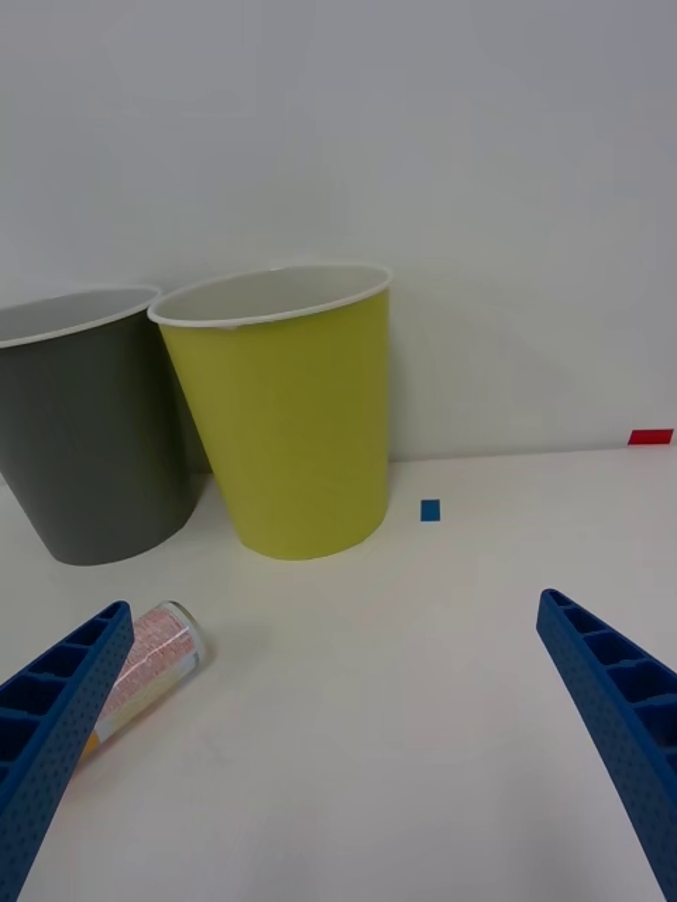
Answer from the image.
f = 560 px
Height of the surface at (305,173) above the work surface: 313 mm.
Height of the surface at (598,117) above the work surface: 329 mm.
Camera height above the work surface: 319 mm.
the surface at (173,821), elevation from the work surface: 0 mm.
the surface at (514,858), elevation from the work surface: 0 mm.
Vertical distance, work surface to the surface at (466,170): 299 mm.
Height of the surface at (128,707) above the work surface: 25 mm.
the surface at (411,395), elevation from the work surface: 80 mm.
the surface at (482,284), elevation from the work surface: 195 mm.
